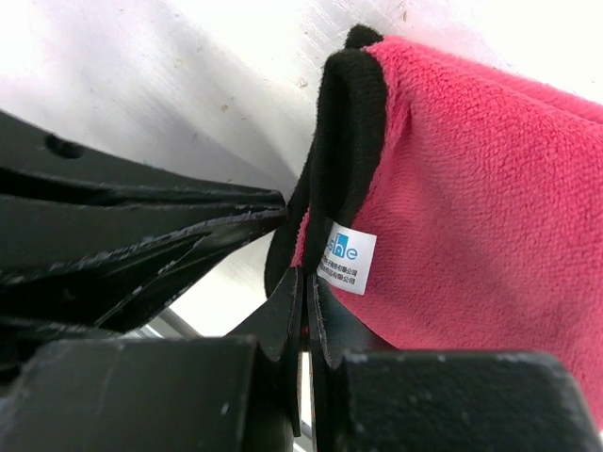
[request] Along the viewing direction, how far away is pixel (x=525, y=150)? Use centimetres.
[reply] 9 centimeters
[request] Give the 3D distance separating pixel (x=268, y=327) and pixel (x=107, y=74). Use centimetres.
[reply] 14 centimeters
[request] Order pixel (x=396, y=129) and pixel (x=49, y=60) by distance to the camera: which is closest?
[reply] pixel (x=396, y=129)
